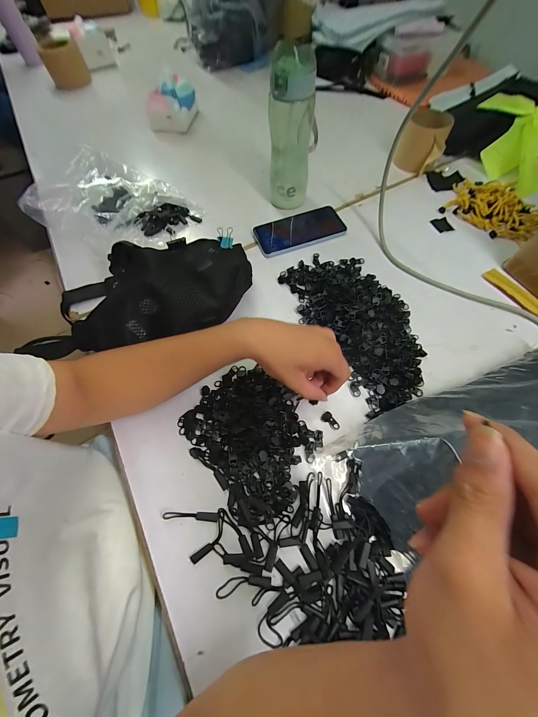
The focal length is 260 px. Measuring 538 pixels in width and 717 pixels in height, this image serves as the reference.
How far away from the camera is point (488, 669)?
0.275 feet

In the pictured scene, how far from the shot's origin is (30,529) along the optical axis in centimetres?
26.8

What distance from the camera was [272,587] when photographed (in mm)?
273

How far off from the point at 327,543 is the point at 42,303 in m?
1.88

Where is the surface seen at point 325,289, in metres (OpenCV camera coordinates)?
(0.087, -0.107, 0.409)

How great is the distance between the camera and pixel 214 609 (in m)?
0.27

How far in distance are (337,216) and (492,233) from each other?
0.28 metres

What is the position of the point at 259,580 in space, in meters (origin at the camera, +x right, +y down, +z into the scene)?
(-0.010, 0.230, 0.275)

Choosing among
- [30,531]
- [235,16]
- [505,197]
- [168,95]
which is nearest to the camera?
[30,531]

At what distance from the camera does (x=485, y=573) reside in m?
0.09

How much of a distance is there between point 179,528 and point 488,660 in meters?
0.29

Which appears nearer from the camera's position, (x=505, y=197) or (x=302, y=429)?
(x=302, y=429)

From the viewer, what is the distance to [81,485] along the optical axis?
1.126 feet

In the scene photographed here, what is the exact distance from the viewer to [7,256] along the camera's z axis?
1551mm

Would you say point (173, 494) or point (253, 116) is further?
point (253, 116)

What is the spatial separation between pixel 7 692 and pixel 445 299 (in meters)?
0.62

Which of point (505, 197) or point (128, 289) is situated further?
point (505, 197)

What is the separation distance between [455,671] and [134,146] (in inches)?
40.60

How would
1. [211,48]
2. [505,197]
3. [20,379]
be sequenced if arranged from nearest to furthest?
[20,379] → [505,197] → [211,48]

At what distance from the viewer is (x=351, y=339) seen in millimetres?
376

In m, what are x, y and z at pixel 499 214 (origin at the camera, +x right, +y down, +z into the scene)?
(0.424, -0.265, 0.486)

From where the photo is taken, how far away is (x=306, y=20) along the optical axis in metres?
0.79

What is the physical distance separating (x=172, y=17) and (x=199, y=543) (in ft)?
5.20
